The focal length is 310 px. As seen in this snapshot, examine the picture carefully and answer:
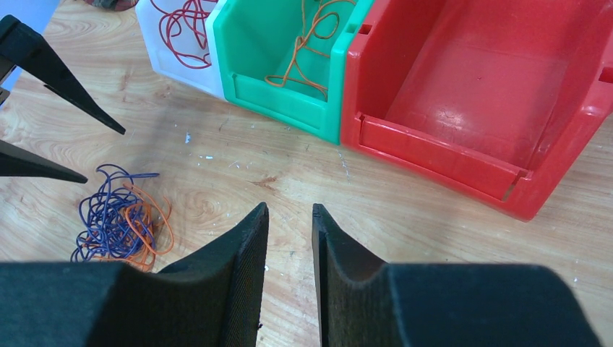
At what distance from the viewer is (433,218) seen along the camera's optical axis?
0.208 m

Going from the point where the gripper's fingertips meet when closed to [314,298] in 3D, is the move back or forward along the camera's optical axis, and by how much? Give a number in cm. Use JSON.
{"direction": "forward", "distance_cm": 7.4}

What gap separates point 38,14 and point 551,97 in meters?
0.812

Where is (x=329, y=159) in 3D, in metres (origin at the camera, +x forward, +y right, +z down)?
(0.253, 0.021, -0.010)

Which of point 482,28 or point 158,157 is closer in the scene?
point 482,28

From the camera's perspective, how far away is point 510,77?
21.3 centimetres

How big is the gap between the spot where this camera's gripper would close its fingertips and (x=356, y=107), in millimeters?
85

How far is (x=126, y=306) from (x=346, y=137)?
0.186 metres

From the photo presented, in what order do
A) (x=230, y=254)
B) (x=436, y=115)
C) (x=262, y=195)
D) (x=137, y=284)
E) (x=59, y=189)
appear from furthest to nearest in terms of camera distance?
(x=59, y=189) → (x=262, y=195) → (x=436, y=115) → (x=230, y=254) → (x=137, y=284)

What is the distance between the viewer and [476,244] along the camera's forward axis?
0.193 metres

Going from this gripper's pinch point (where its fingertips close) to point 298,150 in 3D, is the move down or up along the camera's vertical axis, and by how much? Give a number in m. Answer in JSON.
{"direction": "up", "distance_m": 0.037}

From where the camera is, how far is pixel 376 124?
0.195m

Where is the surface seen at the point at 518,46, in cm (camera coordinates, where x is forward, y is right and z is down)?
(21.7, 15.1, -8.8)

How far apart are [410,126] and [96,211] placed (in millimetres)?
290

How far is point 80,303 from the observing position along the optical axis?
3.1cm

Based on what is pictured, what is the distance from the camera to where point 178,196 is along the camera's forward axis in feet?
1.012

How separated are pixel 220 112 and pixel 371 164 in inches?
6.73

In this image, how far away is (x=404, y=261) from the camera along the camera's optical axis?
0.207 meters

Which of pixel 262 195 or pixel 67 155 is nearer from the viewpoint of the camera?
pixel 262 195

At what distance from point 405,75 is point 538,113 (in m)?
0.091

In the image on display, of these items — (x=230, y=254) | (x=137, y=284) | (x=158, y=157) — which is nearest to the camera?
(x=137, y=284)

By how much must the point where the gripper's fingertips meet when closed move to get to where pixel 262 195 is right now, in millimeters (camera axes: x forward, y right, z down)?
(119, -29, 1)

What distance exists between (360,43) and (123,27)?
43.8 cm

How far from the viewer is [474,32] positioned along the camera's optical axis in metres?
0.233

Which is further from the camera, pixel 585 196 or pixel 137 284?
pixel 585 196

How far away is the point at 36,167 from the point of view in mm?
230

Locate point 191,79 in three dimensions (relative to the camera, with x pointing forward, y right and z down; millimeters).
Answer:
(300, -108, -89)
